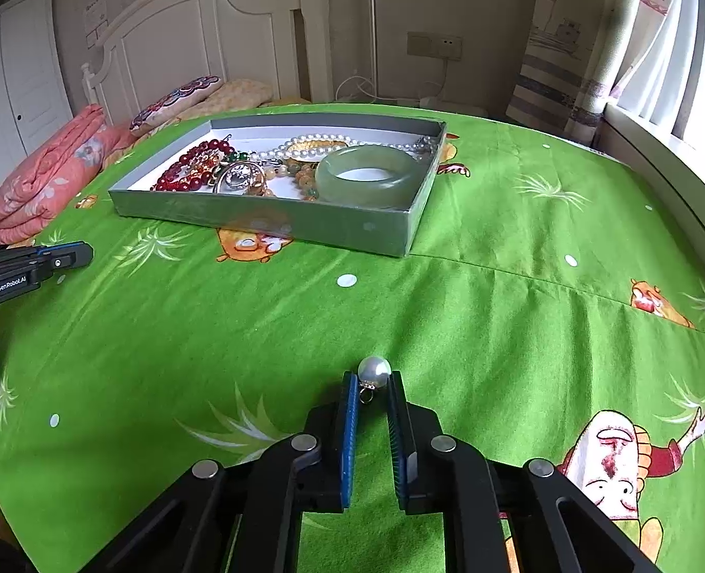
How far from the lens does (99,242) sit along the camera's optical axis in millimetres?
235

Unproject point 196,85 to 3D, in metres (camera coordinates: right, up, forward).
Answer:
(-0.550, 0.708, 0.845)

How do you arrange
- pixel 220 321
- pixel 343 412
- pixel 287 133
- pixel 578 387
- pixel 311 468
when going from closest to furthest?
pixel 311 468
pixel 343 412
pixel 578 387
pixel 220 321
pixel 287 133

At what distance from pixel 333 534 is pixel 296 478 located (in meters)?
0.052

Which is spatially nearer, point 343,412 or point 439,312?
point 343,412

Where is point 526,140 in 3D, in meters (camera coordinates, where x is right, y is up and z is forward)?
(0.214, 0.187, 0.323)

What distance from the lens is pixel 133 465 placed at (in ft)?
0.347

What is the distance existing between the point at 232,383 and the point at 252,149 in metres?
0.273

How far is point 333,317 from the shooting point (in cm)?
15.9

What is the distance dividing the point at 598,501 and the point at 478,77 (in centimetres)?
112.4

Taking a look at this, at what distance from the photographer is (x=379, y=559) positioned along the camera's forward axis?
0.268 feet

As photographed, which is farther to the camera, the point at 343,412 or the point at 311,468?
the point at 343,412

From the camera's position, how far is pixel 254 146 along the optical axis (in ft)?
1.049

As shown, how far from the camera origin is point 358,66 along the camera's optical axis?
909mm

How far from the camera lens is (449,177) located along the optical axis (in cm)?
24.4

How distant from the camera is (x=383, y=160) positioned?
0.814ft

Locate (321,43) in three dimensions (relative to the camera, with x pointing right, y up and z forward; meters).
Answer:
(-0.116, 0.827, 0.842)

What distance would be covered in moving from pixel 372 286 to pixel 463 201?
108mm

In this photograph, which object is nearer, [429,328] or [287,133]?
[429,328]

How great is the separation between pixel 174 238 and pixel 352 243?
0.146m

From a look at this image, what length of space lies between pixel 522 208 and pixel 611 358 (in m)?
0.135

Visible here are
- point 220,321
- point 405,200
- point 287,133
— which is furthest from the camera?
point 287,133

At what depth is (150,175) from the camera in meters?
0.285
